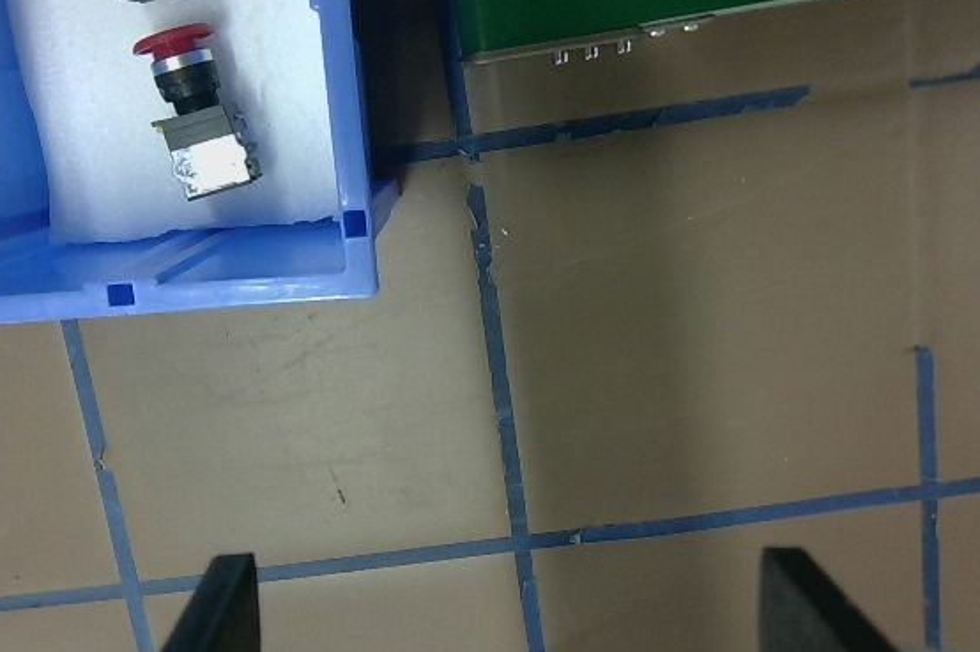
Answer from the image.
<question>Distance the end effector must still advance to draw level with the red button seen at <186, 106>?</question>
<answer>Estimated 246 millimetres.</answer>
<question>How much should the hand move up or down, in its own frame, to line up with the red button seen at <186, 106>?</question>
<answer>Go 112 millimetres up.</answer>
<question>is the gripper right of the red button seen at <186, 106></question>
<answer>yes</answer>
